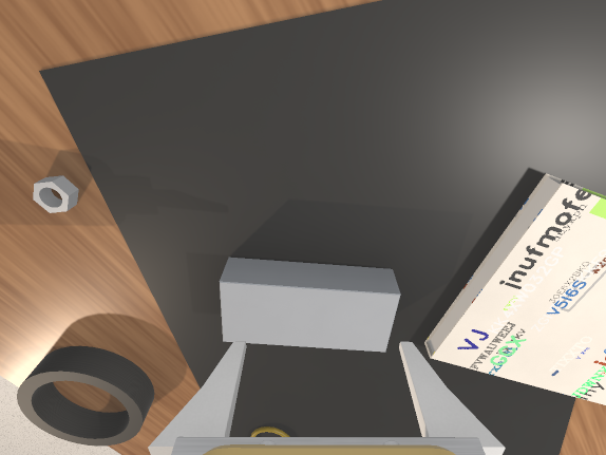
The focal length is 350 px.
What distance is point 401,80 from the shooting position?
0.588 ft

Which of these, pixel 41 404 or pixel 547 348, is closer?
pixel 547 348

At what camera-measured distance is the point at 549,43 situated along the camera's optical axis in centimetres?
16.8

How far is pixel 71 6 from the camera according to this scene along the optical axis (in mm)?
170

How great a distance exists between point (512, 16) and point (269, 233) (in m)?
0.173

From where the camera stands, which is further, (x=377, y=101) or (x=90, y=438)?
(x=90, y=438)

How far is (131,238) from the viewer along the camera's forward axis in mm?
232

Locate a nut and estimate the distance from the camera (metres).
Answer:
(51, 198), 0.217 metres

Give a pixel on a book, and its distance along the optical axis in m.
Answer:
(561, 301), 0.226 m

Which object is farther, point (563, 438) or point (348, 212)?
point (563, 438)

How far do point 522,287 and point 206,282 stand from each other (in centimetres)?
21.2

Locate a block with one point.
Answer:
(307,304)

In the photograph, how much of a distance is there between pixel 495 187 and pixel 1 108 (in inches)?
11.20

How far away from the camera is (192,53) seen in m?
0.177

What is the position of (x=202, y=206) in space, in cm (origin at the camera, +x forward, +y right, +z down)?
(21.9, -6.3, -1.3)

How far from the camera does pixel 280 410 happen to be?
1.039 ft

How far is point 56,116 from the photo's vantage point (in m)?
0.196

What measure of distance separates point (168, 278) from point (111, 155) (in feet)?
0.294

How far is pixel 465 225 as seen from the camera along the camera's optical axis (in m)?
0.219

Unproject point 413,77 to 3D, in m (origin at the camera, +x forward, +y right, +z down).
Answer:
(0.178, 0.057, -0.078)
